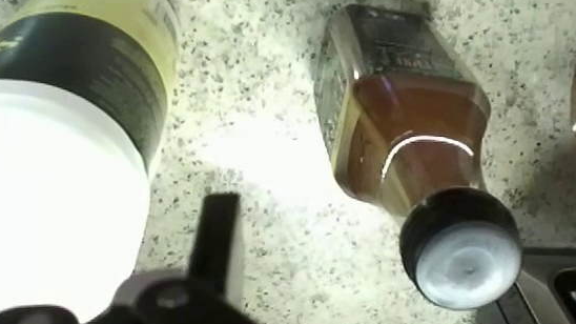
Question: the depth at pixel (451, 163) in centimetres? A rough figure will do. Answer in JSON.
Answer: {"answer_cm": 29}

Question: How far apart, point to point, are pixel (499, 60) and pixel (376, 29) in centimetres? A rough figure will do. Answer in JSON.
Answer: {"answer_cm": 11}

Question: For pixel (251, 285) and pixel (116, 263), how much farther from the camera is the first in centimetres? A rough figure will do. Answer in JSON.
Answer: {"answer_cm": 26}

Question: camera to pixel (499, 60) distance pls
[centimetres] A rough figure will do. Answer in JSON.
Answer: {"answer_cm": 46}

